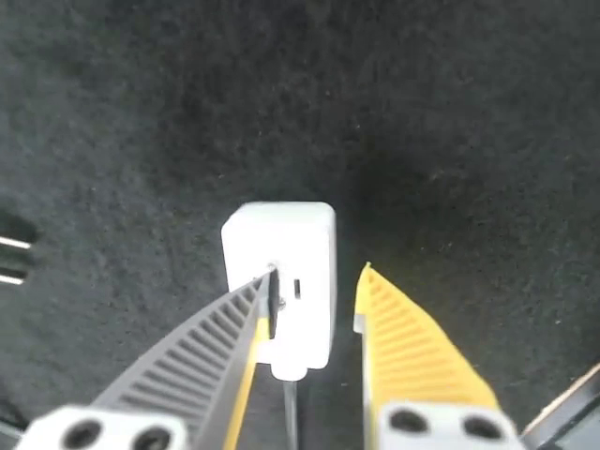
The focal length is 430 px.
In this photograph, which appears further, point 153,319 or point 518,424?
point 518,424

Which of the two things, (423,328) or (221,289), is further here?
(221,289)

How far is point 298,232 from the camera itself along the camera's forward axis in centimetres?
12.2

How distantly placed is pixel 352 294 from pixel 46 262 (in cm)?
10.3

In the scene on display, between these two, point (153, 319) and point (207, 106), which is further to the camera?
point (153, 319)

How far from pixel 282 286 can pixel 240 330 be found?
2.7cm

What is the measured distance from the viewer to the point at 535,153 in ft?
0.395

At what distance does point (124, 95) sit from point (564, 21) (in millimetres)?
114

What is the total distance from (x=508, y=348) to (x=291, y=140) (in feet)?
0.366

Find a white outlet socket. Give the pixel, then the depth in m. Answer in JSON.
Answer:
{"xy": [280, 234], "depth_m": 0.123}

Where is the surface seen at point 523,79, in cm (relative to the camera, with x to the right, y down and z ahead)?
(6.0, -3.6, 11.1)

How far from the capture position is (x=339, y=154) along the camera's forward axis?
12.2cm

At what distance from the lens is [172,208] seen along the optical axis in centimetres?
13.2

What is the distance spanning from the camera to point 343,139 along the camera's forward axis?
0.393 ft

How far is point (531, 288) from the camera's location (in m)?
0.143

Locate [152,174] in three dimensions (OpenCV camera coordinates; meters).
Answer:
(-0.041, -0.013, 0.127)

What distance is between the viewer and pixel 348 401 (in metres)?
0.172

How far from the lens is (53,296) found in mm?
149
